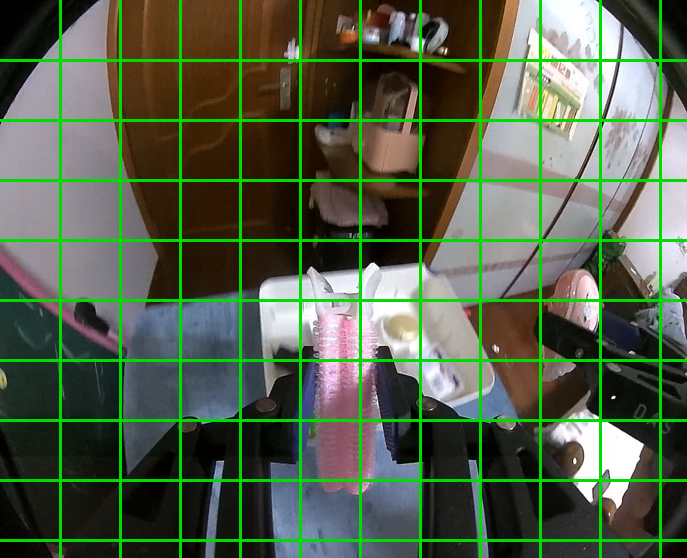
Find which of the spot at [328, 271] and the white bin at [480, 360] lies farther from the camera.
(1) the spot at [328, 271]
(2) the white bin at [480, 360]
1
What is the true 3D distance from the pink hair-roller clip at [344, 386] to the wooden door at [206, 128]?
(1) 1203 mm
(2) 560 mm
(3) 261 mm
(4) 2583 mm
1
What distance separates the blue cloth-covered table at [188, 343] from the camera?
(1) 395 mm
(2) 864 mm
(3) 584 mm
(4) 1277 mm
1
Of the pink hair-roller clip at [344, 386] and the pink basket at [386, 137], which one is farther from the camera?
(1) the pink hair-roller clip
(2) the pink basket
2
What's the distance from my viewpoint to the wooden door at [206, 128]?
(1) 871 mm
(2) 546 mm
1
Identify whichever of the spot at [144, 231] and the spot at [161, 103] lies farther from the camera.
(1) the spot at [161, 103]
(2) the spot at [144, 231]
2
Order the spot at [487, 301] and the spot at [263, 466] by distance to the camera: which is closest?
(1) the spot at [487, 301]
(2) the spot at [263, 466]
2
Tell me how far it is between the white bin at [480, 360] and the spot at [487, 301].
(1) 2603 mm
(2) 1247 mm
2
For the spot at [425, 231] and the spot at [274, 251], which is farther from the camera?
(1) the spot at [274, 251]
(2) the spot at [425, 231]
1
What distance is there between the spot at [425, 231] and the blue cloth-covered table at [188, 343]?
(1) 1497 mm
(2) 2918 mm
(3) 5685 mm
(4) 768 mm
4
